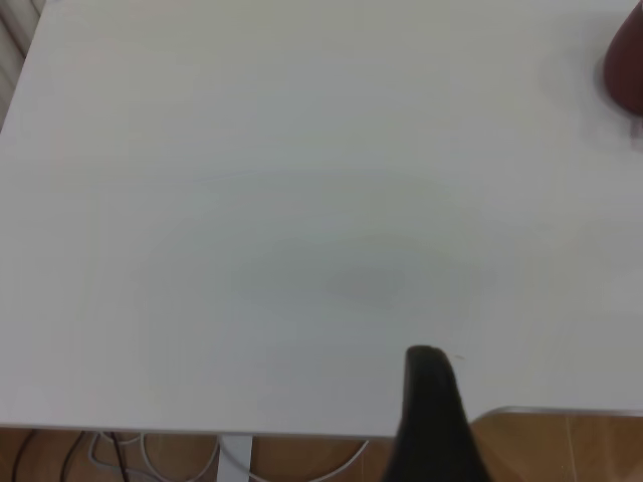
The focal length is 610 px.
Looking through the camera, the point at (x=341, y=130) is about 55.6 cm away.
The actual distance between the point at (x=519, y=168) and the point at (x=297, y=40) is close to 24.6 cm.
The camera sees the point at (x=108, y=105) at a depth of 56.9 cm.
